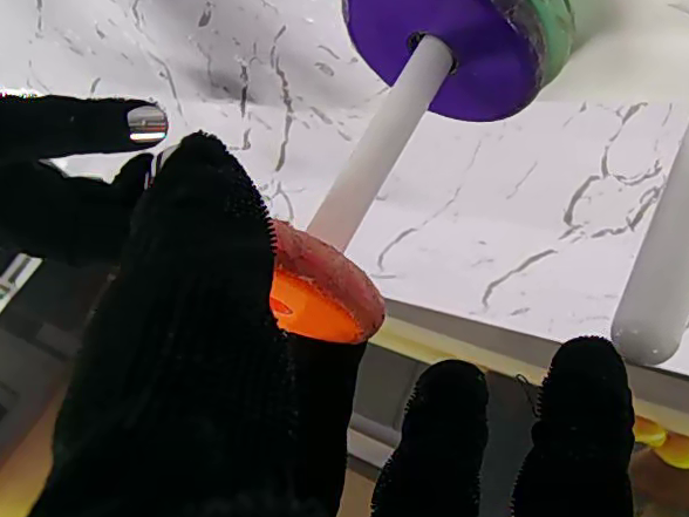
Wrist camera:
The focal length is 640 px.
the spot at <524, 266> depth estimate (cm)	37.1
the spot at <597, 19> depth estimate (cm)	15.2
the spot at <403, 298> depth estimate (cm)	53.6
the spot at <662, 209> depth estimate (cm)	9.7
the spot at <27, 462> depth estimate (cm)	102.3
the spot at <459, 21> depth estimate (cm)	14.5
